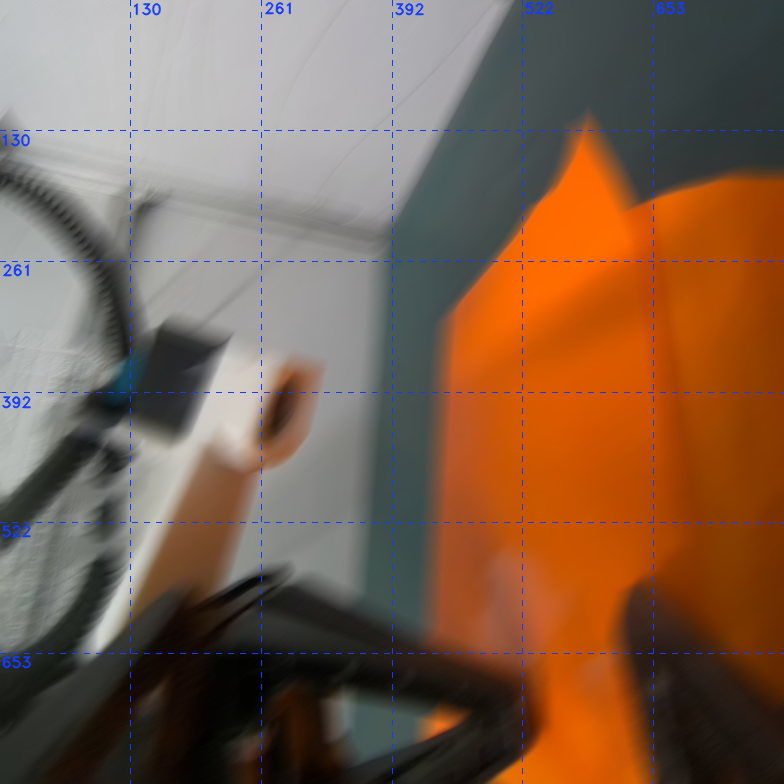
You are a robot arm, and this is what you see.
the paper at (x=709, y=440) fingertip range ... 0.072 m.
